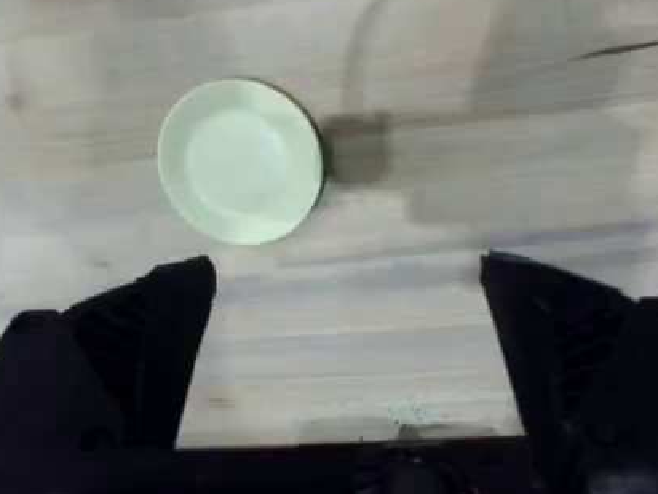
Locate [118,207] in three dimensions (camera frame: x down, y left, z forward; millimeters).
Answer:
(-29, 152, 428)

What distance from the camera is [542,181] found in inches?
14.92

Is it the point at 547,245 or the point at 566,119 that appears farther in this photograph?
the point at 547,245

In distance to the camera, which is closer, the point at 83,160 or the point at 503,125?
the point at 503,125

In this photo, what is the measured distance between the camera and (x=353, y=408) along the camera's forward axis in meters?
0.458

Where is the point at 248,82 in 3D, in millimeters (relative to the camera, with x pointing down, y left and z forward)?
(-107, 52, 377)

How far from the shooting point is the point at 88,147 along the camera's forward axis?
0.416 m

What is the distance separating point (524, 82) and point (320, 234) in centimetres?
16.8

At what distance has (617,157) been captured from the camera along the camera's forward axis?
0.367 meters

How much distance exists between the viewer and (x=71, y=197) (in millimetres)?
431

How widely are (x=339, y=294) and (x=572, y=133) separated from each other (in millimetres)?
192

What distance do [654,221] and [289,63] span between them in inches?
10.22

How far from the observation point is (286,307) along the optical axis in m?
0.437

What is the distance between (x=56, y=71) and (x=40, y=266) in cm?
14.9

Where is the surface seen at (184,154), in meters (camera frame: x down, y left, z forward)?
(-0.064, 0.099, 0.403)

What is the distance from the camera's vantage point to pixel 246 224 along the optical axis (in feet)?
1.351

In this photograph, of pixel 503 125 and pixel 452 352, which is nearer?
pixel 503 125

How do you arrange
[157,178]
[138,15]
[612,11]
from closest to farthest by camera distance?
[612,11]
[138,15]
[157,178]

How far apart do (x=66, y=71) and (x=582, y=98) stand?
341mm

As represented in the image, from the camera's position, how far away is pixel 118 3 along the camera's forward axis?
37.9cm

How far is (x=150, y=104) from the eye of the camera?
1.310 feet

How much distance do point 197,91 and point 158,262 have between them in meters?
0.132

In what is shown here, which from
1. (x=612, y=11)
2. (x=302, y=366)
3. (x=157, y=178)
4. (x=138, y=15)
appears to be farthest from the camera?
(x=302, y=366)
